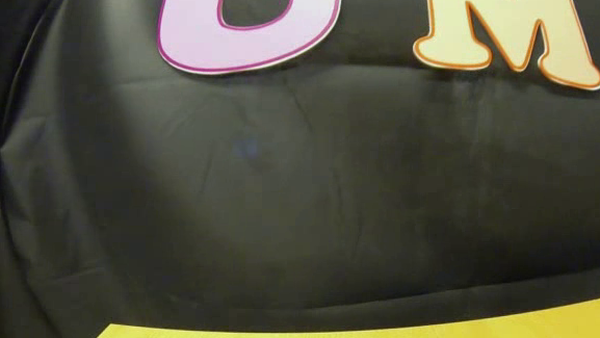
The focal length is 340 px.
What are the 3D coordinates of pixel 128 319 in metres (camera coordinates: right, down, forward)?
(-0.290, 0.247, 0.426)

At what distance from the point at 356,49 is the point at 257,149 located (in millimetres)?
182

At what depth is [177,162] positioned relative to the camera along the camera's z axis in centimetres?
40.0

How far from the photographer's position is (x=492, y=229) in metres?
0.383

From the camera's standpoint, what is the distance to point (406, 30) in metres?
0.378

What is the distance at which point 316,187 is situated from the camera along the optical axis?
38.3cm

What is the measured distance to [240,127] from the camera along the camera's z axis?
0.390 metres

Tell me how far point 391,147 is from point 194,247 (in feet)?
0.926

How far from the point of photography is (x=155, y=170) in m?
0.405

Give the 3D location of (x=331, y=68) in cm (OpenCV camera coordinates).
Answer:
(3.2, -14.0, 38.2)

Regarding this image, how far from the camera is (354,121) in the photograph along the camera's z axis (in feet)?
1.244

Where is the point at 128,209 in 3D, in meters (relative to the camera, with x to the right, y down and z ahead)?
(-0.241, 0.049, 0.413)

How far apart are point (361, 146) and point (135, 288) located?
0.390 meters

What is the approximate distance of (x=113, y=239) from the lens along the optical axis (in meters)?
0.420

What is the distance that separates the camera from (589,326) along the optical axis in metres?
0.214

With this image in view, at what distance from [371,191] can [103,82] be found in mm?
428

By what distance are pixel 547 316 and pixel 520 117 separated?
0.964ft

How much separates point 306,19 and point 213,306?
440 mm
